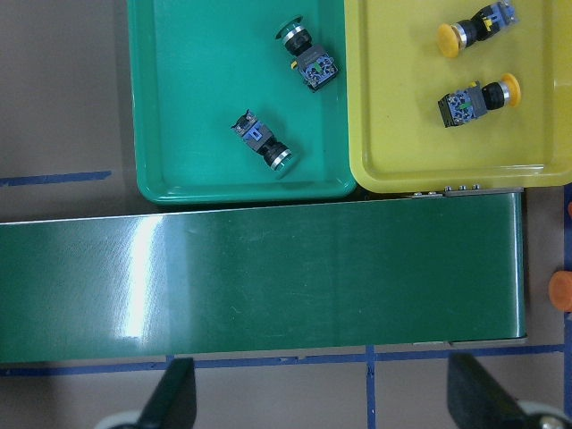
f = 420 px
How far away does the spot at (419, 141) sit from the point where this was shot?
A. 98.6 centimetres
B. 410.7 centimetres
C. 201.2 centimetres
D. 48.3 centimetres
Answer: D
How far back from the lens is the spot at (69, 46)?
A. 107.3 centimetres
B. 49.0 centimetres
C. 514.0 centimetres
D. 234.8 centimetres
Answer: B
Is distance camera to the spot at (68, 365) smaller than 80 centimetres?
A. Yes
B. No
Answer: A
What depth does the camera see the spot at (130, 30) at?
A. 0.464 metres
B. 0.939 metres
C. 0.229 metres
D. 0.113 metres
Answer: A
